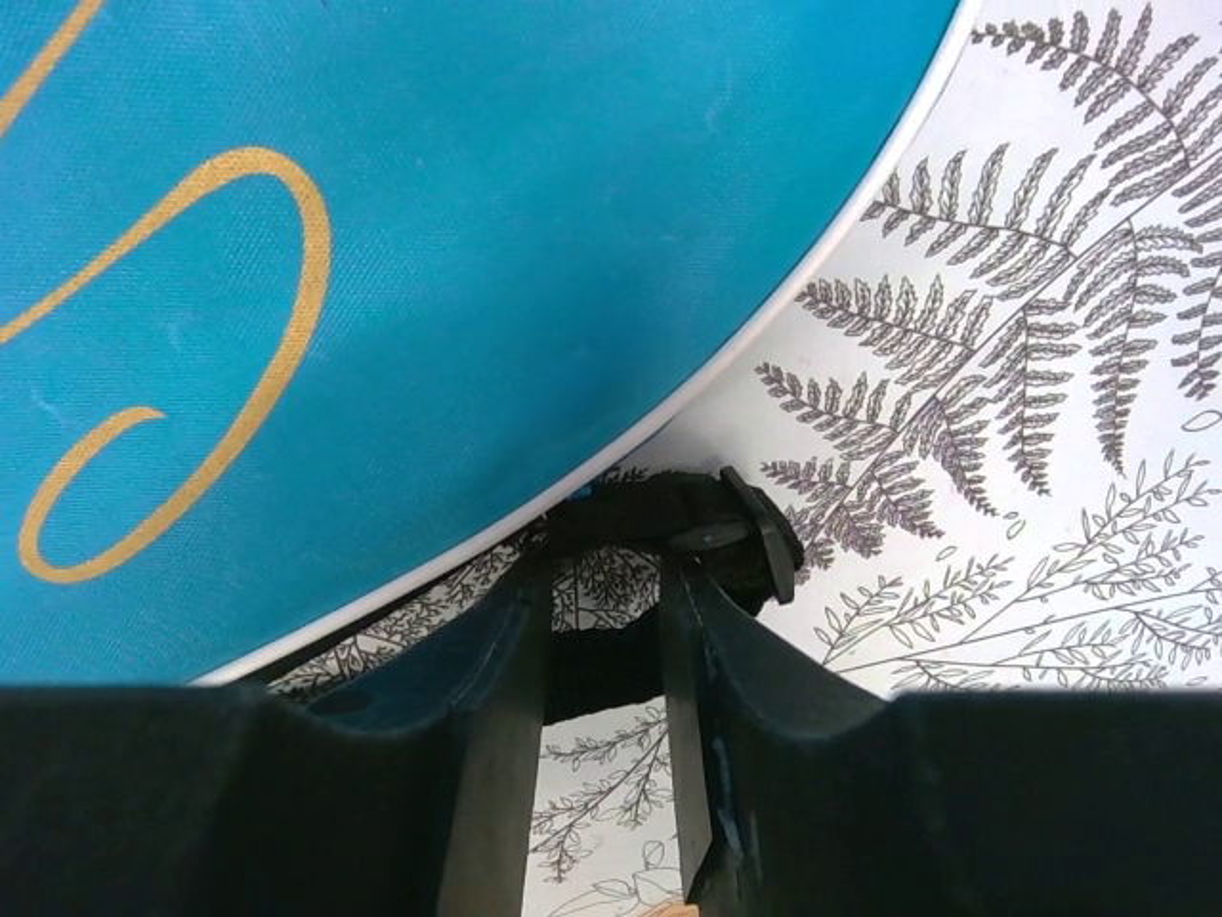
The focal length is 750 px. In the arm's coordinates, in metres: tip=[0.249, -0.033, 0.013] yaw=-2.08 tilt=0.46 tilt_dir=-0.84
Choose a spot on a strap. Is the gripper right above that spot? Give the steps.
Strap: pixel (722, 524)
Where the gripper would land: (601, 550)
Offset right in the image ≈ 0.022 m
Offset up in the image ≈ 0.010 m
Image right, in the arm's axes = (cos(yaw), sin(yaw)) = (cos(-2.08), sin(-2.08)) = (-0.487, -0.873)
Image up, in the arm's axes = (-sin(yaw), cos(yaw)) = (0.873, -0.487)
Move = offset right * image right + offset up * image up = 0.022 * (-0.487, -0.873) + 0.010 * (0.873, -0.487) = (-0.002, -0.024) m
New position = tip + move = (0.249, -0.033) + (-0.002, -0.024) = (0.247, -0.057) m
Distance to move = sqrt((-0.002)^2 + (-0.024)^2) = 0.024 m
Lined up (within 0.02 m)? 0.024 >= 0.02, so no
